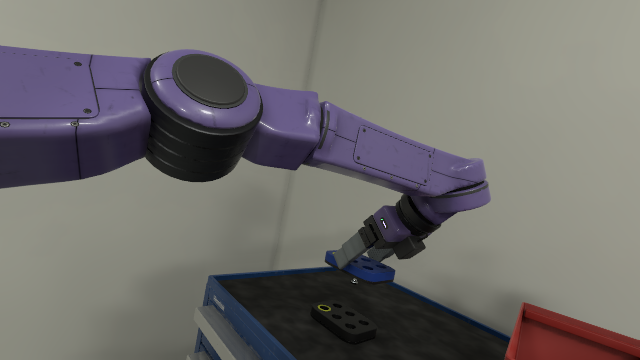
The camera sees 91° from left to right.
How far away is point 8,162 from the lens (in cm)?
18.7

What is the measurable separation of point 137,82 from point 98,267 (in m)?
0.93

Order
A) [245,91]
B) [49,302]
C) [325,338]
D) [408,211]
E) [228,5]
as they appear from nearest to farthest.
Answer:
[245,91], [408,211], [325,338], [49,302], [228,5]

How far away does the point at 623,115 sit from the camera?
55.9cm

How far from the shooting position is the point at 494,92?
2.399 ft

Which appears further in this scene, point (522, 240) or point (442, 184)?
point (522, 240)

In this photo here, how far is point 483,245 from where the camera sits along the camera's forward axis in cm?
70.8

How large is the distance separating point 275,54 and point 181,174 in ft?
3.42

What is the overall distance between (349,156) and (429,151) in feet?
0.37

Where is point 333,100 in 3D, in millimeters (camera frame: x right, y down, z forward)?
(50, -294, 1162)

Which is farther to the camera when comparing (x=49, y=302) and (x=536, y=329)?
(x=49, y=302)

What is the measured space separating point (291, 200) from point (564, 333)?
37.95 inches

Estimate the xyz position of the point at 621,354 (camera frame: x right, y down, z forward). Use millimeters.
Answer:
(396, 229, 413)

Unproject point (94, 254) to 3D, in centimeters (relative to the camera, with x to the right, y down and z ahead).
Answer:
(-65.5, 21.7, 91.3)

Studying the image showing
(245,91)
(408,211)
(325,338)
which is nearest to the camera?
(245,91)

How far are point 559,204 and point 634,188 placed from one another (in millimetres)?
109

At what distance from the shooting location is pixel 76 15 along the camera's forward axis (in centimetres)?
81.8

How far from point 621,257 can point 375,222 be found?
1.456ft

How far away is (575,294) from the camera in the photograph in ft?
1.90

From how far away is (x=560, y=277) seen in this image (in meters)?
0.60

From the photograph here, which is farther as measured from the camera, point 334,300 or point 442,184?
point 334,300

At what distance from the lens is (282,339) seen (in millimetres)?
483

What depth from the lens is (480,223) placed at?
71.8cm
